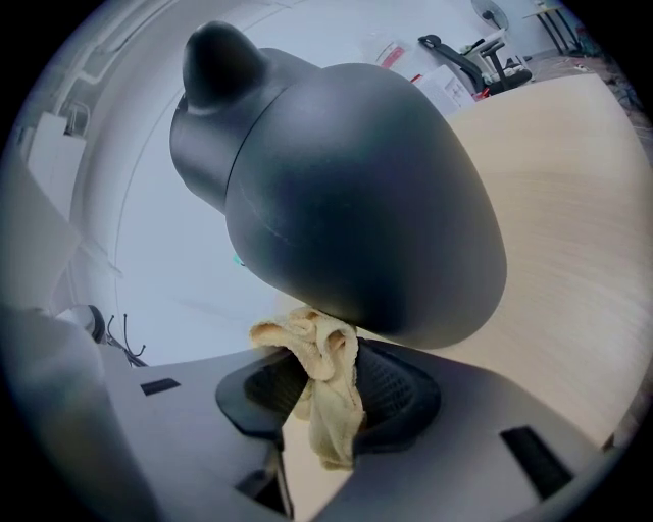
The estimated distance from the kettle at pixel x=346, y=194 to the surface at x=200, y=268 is 48.7 in.
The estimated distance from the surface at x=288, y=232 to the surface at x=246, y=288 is 43.2 in.
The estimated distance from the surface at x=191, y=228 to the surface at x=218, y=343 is 38.5 in.
